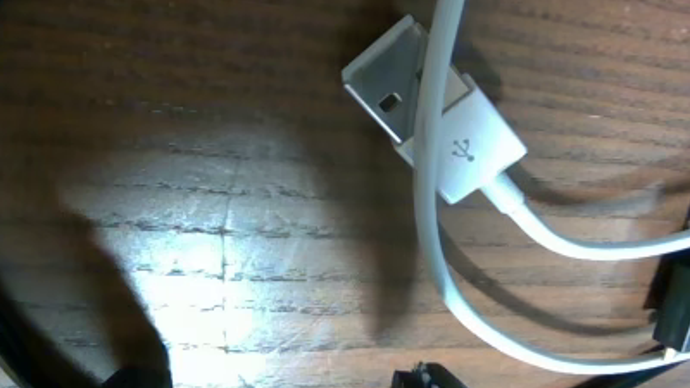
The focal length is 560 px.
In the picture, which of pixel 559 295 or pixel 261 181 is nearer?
pixel 261 181

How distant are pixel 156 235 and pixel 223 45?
29mm

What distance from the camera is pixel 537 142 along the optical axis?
9.2 cm

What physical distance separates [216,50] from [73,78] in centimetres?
1.7

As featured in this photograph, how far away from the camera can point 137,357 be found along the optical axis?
0.291 ft

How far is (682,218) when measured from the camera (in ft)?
0.379

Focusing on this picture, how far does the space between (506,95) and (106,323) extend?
0.070 m

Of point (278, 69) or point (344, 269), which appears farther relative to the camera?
point (344, 269)

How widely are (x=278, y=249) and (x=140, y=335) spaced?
0.026m

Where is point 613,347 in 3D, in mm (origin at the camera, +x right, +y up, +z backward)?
(60, -35, -133)

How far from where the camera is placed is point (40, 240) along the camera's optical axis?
0.072 meters

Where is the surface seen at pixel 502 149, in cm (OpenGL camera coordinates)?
(2.1, 0.6, -7.8)

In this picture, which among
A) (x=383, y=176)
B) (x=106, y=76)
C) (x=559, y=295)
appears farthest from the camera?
(x=559, y=295)

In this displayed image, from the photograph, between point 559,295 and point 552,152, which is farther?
point 559,295

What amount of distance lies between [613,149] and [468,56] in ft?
0.118

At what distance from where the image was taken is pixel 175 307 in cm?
8.6

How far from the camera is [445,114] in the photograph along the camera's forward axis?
0.074 m

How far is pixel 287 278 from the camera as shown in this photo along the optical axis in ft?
0.297

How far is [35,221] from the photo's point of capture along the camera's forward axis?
0.070 metres

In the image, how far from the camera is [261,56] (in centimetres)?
7.0

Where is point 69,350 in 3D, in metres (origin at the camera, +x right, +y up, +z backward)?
(-0.043, -0.025, -0.083)

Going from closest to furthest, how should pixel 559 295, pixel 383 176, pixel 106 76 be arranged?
pixel 106 76 < pixel 383 176 < pixel 559 295

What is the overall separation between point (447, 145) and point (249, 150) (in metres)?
0.027
